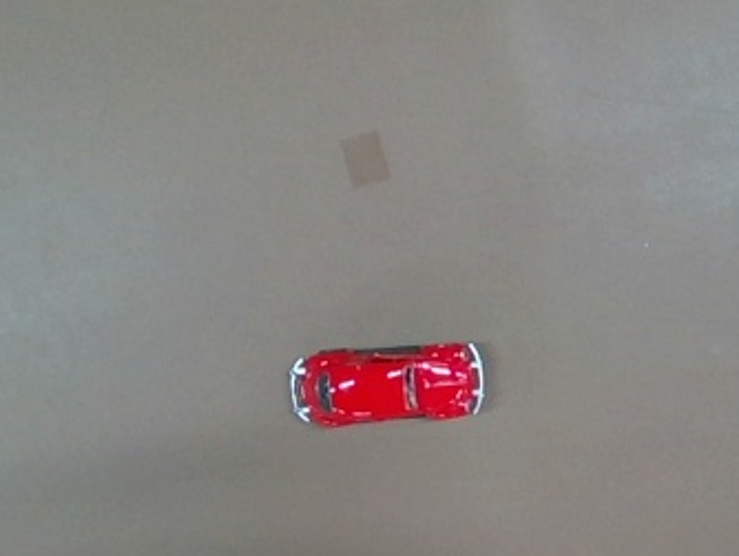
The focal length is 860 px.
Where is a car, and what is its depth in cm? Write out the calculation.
Pixel: (341, 388)
Opposite edges: (290, 390), (482, 380)
Span in pixels = sqrt((482 - 290)^2 + (390 - 380)^2) = 192 px
Actual span: about 12.0 cm
Distance = focal length * actual span / span in pixels = 860 * 12.0 / 192 = 53.8 cm
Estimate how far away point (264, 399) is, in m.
0.54
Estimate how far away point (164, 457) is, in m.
0.55
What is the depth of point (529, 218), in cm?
52.2
